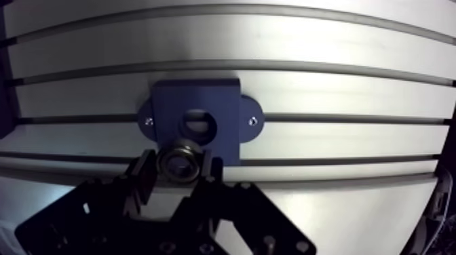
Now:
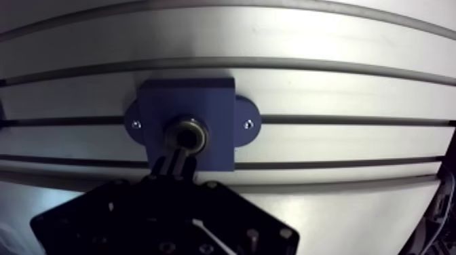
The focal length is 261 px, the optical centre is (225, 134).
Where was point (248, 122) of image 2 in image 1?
[252, 119]
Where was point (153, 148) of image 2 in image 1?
[164, 144]
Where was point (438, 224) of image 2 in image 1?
[438, 222]
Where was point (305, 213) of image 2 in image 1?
[308, 209]
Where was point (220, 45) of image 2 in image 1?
[227, 48]
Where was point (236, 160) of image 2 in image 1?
[241, 156]
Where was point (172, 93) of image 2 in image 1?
[184, 92]
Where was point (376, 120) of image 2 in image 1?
[372, 119]
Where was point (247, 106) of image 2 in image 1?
[251, 105]
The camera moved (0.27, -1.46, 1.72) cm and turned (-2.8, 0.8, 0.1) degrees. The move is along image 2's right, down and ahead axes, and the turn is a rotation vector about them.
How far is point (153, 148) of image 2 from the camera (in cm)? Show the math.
Same point in image 1: (164, 144)
Lens distortion: small
Corrected for the turn = (164, 144) rotated by (2.8, -0.8, -0.1) degrees = (160, 131)
Parallax in y = 131 − 148 = -17 px
Pixels from centre = 131 − 134 = -3 px
Depth = (focal length × move down − pixels from centre × move ahead) ÷ parallax = (261 × (-1.46) − (-3) × 1.72) ÷ (-17) = (-381.06 − (-5.16)) ÷ (-17) = -375.9 ÷ (-17) = 22.1 cm
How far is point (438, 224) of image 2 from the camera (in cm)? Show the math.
Same point in image 1: (438, 222)
Lens distortion: too large to triangulate
Estimated depth ≈ 26.7 cm
